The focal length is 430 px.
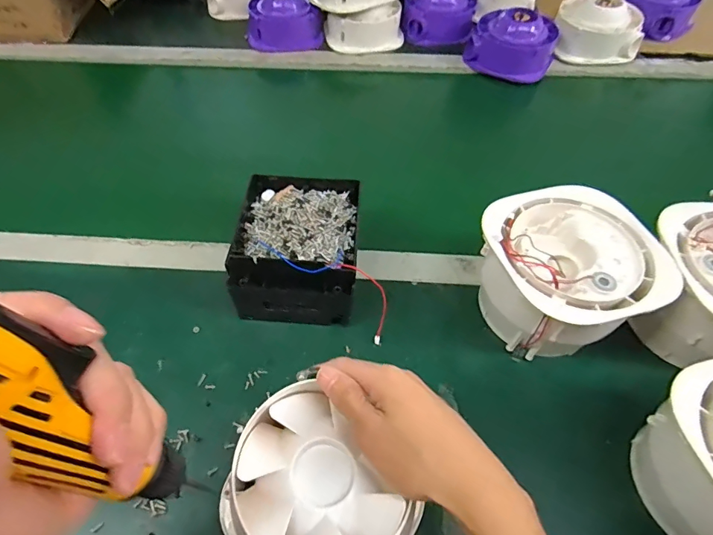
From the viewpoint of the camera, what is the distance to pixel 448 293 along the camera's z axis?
18.34 inches

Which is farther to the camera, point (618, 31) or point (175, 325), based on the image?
point (618, 31)

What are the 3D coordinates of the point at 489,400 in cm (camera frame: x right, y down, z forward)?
(12.4, 12.5, 41.5)

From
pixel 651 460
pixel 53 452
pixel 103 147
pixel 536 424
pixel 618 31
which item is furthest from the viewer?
pixel 103 147

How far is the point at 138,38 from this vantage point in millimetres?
796

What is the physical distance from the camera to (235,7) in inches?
32.15

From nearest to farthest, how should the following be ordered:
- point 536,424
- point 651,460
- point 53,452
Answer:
1. point 53,452
2. point 651,460
3. point 536,424

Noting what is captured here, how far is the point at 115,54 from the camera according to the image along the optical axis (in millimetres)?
747

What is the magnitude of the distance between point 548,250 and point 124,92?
80.4 centimetres

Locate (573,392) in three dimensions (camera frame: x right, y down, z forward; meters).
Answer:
(0.196, 0.114, 0.407)

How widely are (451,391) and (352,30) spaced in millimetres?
628

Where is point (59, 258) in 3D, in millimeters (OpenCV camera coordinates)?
(-345, -11, 473)

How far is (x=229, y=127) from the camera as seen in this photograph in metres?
0.904

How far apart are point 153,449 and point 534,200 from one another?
0.378 meters

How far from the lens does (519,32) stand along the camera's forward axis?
0.723 m

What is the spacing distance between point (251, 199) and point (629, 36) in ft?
2.303

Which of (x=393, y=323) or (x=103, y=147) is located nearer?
(x=393, y=323)

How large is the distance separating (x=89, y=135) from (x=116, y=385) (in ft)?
2.830

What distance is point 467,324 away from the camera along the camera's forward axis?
1.466 feet

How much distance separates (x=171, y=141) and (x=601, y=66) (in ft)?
2.685

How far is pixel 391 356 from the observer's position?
1.360ft

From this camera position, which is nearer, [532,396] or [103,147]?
[532,396]

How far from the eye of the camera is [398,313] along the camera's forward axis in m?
0.448
